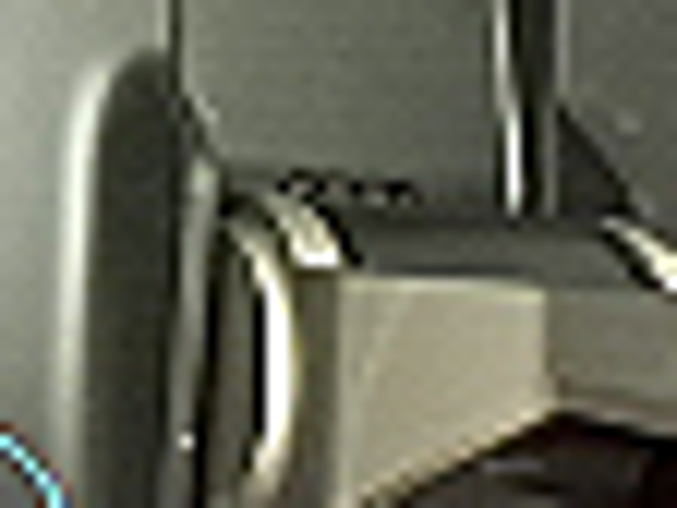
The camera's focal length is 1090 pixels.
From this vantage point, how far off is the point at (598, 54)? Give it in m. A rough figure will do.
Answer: About 0.52 m from the camera.
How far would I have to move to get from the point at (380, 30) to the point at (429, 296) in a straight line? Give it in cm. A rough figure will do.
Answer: About 23 cm, straight-line.
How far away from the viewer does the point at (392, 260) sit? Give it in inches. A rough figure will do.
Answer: 15 in or so.
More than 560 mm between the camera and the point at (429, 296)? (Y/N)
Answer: N
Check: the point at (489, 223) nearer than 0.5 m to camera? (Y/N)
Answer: Y
